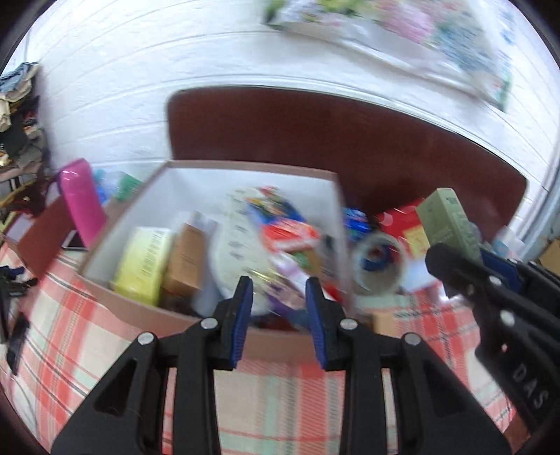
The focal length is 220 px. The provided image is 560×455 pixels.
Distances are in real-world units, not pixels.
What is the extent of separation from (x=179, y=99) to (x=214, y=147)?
0.339 ft

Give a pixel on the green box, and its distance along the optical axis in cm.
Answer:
(450, 221), 9.6 cm

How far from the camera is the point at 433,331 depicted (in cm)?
25.5

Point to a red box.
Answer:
(403, 224)

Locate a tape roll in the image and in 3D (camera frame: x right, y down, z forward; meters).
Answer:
[376, 266], at (0.152, 0.059, 0.314)

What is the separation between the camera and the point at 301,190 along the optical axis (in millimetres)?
354

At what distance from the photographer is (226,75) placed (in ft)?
0.85

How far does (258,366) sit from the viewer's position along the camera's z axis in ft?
0.73

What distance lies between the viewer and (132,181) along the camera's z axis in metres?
0.36

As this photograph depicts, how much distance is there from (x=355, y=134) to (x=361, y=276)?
0.22 m

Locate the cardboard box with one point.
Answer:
[140, 308]

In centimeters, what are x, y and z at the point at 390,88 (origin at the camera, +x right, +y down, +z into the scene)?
(18.1, -23.2, 26.4)

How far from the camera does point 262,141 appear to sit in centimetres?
31.5

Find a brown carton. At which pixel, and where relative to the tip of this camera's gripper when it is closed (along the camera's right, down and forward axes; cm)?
(187, 256), offset (-9.8, -0.7, 8.0)

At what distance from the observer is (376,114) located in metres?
0.28

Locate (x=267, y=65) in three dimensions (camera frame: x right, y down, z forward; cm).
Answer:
(-1.9, -24.3, 25.1)

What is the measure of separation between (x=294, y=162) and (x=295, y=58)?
171mm

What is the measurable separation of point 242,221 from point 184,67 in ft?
0.87

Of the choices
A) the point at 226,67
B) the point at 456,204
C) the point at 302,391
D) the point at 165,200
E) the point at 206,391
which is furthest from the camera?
the point at 165,200

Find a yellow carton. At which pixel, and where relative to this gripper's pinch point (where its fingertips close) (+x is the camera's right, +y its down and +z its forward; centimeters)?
(144, 263), offset (-17.0, 0.7, 9.7)

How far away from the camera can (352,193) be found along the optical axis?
0.37m

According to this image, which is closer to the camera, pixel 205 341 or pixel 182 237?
pixel 205 341

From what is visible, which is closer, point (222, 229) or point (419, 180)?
point (222, 229)
